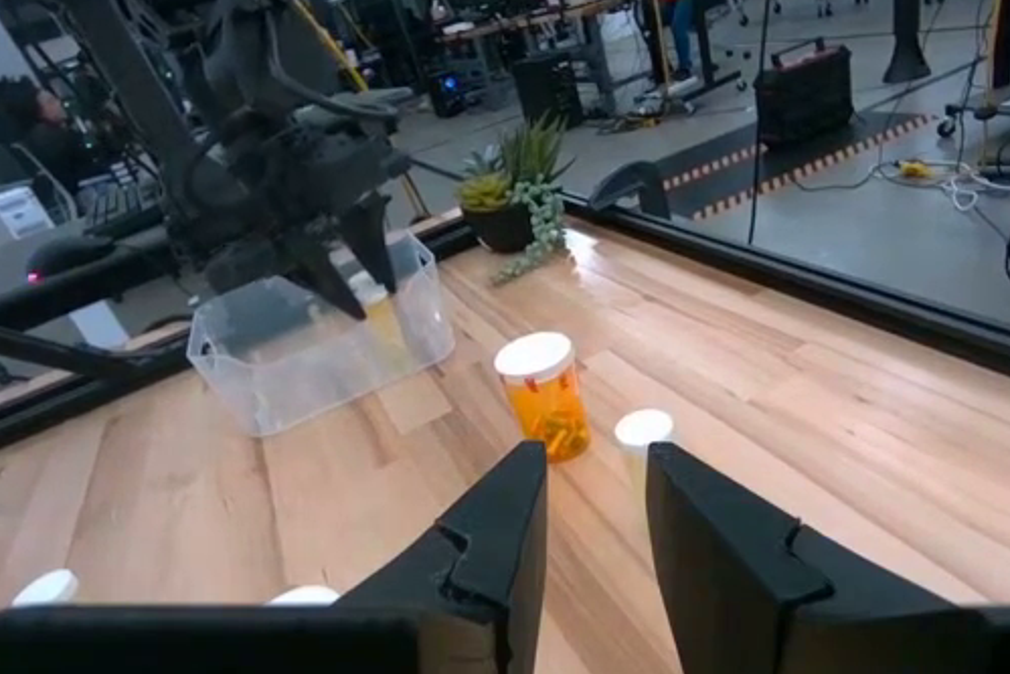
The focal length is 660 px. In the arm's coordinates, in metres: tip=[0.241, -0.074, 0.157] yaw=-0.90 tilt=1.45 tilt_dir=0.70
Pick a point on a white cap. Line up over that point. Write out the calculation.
White cap: pixel (535, 357)
Where the gripper would land: below the picture
Error right in the picture ≈ -0.045 m
Error up in the picture ≈ 0.245 m
Picture right, in the arm's axes = (cos(yaw), sin(yaw)) = (cos(-0.90), sin(-0.90)) = (0.622, -0.783)
Picture up, in the arm's axes = (-sin(yaw), cos(yaw)) = (0.783, 0.622)
Move = error right × picture right + error up × picture up = -0.045 × (0.622, -0.783) + 0.245 × (0.783, 0.622) = (0.164, 0.188) m
Target = tip + move = (0.241, -0.074) + (0.164, 0.188) = (0.405, 0.114) m
Distance to move = √(0.164² + 0.188²) = 0.249 m
Lined up before moving (within 0.02 m)? 0.249 ≥ 0.02, so no
